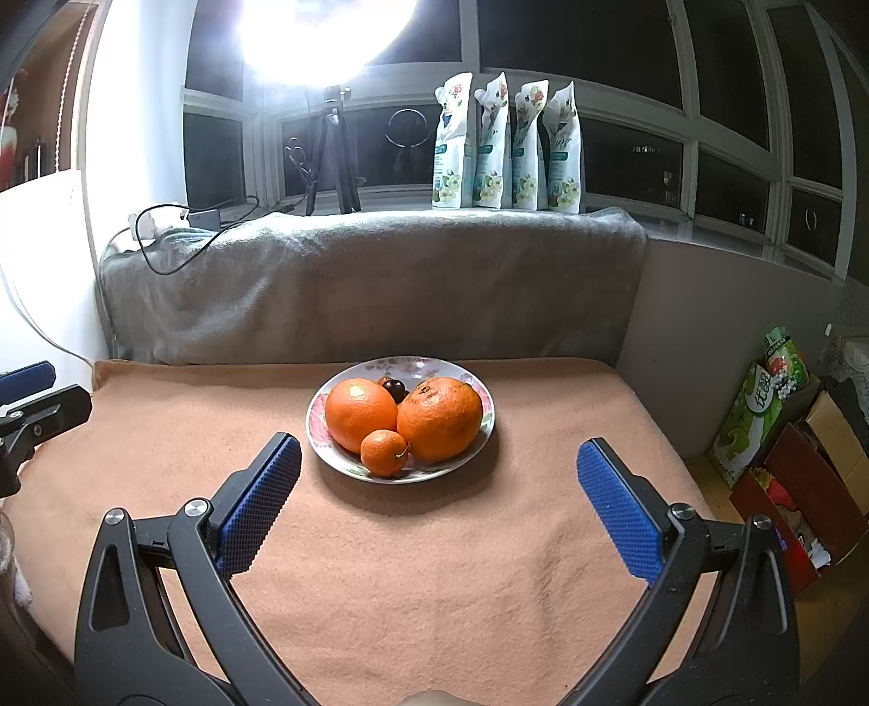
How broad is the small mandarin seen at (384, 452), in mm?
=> 37 millimeters.
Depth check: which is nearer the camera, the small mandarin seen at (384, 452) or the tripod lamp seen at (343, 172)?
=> The small mandarin.
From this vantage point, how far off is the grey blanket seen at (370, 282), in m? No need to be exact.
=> 0.36 meters.
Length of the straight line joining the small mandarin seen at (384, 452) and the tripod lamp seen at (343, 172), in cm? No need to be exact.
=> 37 centimeters.
